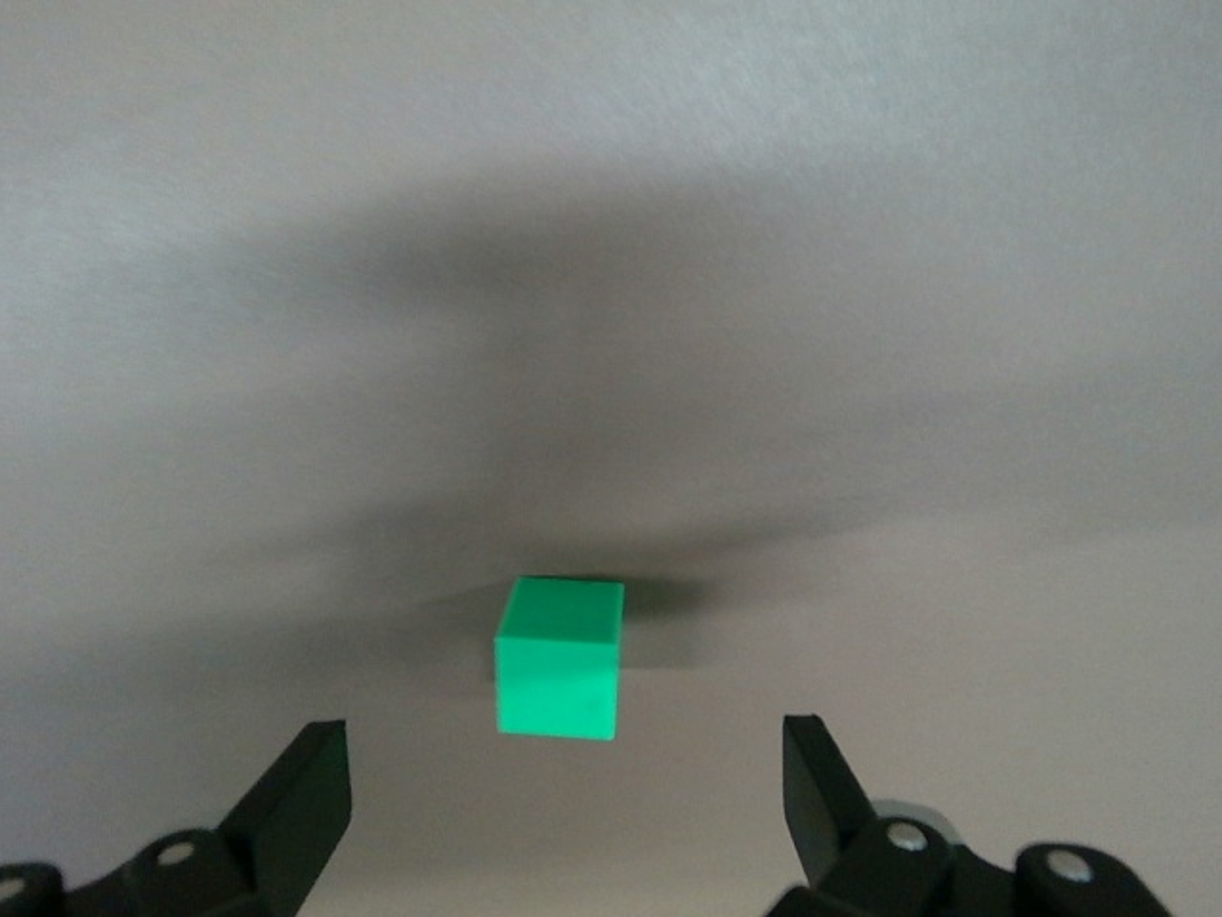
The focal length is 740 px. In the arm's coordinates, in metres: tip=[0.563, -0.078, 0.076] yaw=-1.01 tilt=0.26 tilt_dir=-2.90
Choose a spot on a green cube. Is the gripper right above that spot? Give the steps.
Green cube: at (562, 625)
Spot straight below the gripper: (599, 557)
Offset right in the picture ≈ -0.009 m
Offset up in the picture ≈ -0.011 m
Picture right, in the arm's axes = (cos(yaw), sin(yaw)) = (cos(-1.01), sin(-1.01)) = (0.532, -0.847)
Picture up, in the arm's axes = (-sin(yaw), cos(yaw)) = (0.847, 0.532)
Move = offset right × picture right + offset up × picture up = -0.009 × (0.532, -0.847) + (-0.011) × (0.847, 0.532) = (-0.014, 0.002) m
New position = tip + move = (0.563, -0.078) + (-0.014, 0.002) = (0.549, -0.076) m
Distance to move = √((-0.014)² + 0.002²) = 0.014 m
Lined up (within 0.02 m)? 0.014 < 0.02, so yes
